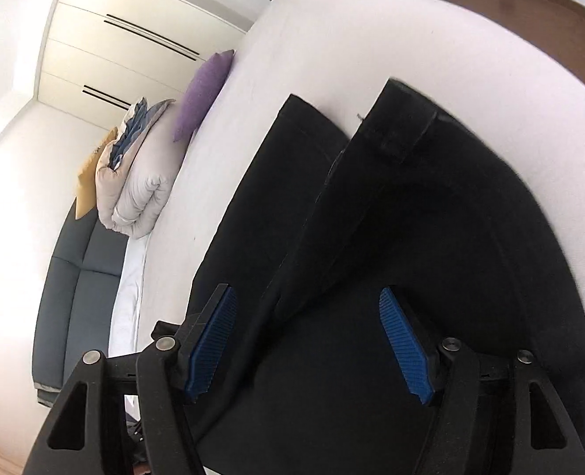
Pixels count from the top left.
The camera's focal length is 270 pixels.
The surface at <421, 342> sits 0.08 m from the camera.
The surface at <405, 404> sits 0.11 m from the camera.
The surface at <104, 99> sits 1.65 m from the camera.
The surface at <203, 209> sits 0.51 m from the camera.
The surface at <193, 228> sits 0.54 m from the camera.
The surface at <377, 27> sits 0.20 m from the camera.
